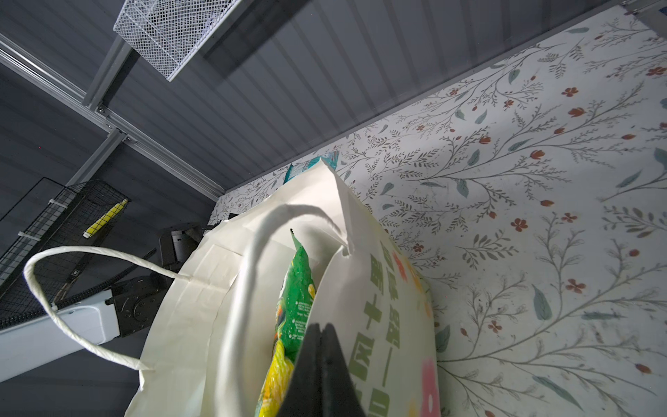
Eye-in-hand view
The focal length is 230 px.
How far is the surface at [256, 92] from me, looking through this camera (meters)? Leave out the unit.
0.619
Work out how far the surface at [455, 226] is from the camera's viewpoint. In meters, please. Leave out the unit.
0.346
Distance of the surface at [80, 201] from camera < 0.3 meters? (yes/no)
No.
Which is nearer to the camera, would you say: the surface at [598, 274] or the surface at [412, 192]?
surface at [598, 274]
